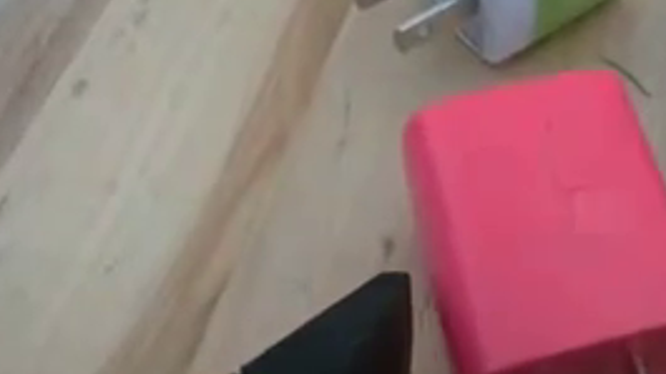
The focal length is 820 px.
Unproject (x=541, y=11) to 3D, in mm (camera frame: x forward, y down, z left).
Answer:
(137, -31, -36)

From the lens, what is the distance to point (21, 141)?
158 millimetres

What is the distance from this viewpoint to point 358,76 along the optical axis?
154 millimetres

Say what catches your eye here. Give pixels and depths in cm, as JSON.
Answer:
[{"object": "table", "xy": [51, 161], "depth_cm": 15.4}, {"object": "pink plastic plug charger", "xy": [559, 252], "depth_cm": 9.5}]

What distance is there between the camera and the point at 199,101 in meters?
0.157

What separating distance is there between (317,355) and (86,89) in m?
0.100

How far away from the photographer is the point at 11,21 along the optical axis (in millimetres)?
174

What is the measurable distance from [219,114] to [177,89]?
11 millimetres

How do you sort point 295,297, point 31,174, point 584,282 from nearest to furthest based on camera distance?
point 584,282 < point 295,297 < point 31,174

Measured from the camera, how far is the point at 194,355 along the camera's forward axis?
13.1cm

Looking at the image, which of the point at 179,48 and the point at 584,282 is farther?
the point at 179,48

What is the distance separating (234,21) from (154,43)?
0.016m

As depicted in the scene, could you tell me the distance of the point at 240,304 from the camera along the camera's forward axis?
13.4cm

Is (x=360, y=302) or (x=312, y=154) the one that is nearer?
(x=360, y=302)

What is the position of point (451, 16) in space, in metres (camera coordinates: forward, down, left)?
(0.139, -0.030, -0.021)

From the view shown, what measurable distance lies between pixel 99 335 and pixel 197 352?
0.016 metres

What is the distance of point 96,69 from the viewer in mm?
164

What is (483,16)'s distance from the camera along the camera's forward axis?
0.455 feet
